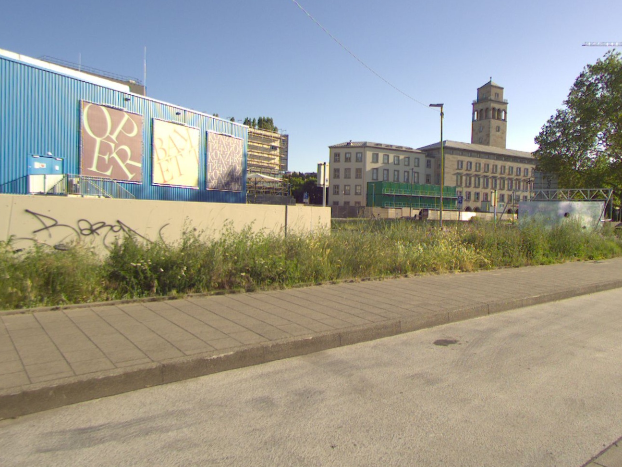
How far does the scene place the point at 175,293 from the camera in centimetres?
681

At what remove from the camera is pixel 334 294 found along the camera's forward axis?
288 inches

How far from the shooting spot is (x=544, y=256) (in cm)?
1330

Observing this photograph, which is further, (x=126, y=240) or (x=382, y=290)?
(x=382, y=290)

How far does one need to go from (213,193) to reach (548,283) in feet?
106

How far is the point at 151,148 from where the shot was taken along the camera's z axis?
33.1 m

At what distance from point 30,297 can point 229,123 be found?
35.2 meters

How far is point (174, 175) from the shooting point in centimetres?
3485

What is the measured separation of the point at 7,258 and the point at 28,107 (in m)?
23.1

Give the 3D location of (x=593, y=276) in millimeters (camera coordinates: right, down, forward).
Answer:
(6343, 927, 10347)

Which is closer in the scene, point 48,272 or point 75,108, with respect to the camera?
point 48,272

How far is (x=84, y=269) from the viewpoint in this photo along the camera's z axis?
7.77 metres

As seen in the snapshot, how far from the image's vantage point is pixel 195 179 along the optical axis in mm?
36717

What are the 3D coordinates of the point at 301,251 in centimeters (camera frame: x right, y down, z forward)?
(-16, 32, 895)

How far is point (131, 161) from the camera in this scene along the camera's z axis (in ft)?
104

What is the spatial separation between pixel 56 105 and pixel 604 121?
55448 mm

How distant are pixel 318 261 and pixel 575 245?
10441 millimetres

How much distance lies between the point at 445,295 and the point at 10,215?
22.3 ft

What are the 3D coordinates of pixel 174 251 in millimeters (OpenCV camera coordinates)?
(-2302, 297, 8240)

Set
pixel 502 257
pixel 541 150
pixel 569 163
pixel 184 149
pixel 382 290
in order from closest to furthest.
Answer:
pixel 382 290
pixel 502 257
pixel 184 149
pixel 569 163
pixel 541 150

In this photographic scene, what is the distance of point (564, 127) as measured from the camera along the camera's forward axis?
190 feet

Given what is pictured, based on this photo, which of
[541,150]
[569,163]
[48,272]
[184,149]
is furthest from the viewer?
[541,150]

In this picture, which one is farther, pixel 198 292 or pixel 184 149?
pixel 184 149
